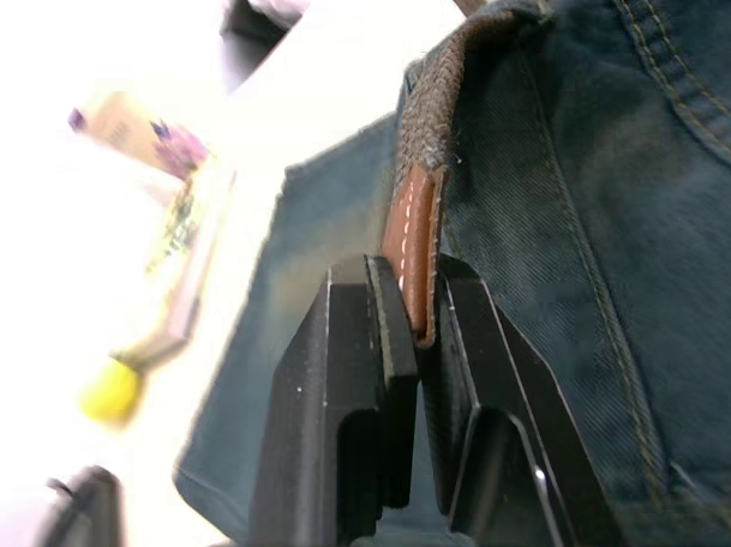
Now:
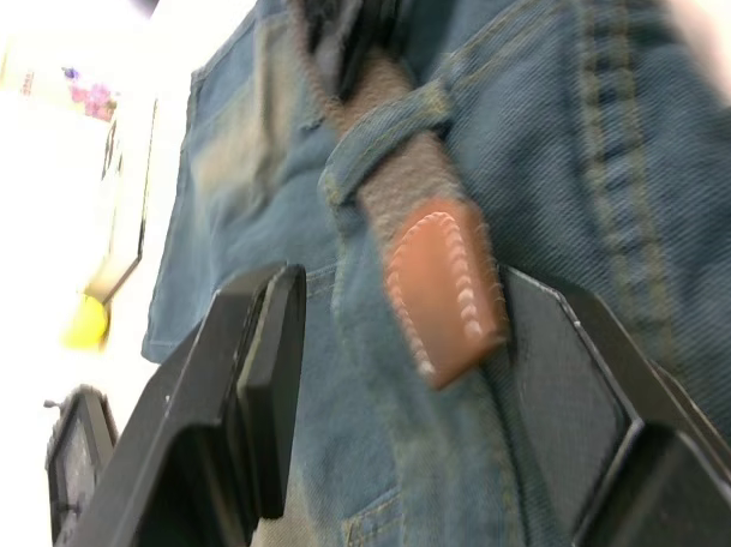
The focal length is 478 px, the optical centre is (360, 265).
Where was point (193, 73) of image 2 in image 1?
[287, 169]
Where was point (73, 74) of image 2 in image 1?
[162, 131]
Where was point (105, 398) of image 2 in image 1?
[115, 489]
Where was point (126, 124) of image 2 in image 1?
[203, 195]
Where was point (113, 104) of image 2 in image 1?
[192, 166]
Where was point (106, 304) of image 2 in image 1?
[138, 373]
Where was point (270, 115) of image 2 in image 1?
hidden
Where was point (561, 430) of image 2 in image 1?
on the gripper
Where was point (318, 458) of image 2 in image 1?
out of view
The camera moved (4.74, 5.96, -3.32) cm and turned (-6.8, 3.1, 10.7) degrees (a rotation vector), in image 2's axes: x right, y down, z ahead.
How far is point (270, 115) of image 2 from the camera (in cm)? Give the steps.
In image 1: hidden, so can't triangulate
Estimated depth ~ 27.2 cm
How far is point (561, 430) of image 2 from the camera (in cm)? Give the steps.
In image 1: it moves with the camera, so can't triangulate
Estimated depth ~ 6.8 cm
